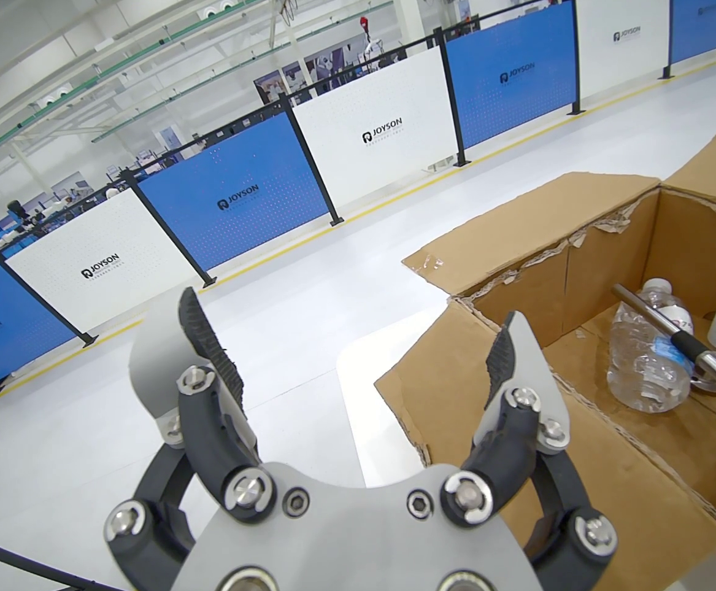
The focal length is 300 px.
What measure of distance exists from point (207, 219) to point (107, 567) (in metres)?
2.43

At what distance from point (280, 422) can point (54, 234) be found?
2801 millimetres

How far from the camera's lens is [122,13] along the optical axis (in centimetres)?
597.2

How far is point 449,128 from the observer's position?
2.75 metres

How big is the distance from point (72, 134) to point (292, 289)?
9416mm

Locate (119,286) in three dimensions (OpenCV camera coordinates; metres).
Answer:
(-2.317, -0.085, 2.753)

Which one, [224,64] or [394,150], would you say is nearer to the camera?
[394,150]

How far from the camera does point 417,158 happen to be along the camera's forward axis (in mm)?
2808

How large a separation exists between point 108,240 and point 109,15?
756.6cm

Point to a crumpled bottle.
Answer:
[642, 361]

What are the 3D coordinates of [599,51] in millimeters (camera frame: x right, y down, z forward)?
(2441, -2469, 2737)

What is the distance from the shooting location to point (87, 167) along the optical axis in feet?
24.38

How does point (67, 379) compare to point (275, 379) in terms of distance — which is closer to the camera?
point (275, 379)

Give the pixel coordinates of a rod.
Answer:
(667,331)

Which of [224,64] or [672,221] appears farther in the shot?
[224,64]

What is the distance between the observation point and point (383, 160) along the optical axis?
2.74 metres

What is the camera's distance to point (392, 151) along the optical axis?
2726 mm

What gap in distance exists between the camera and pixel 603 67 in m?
2.82

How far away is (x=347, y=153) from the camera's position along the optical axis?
2.65m
